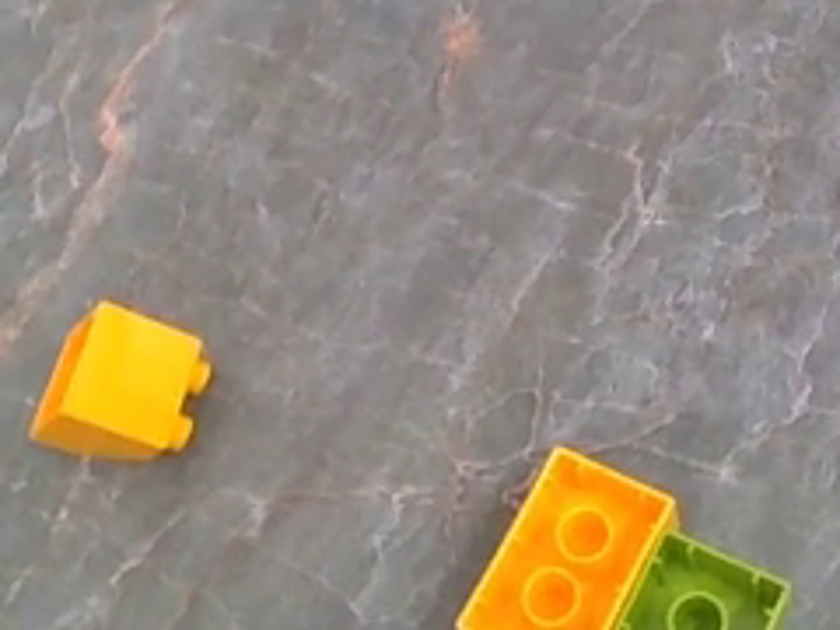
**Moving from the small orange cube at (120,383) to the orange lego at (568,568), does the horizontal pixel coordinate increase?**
Yes

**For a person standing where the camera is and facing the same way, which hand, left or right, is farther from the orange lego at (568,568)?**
Left

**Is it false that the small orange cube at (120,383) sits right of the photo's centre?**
Yes

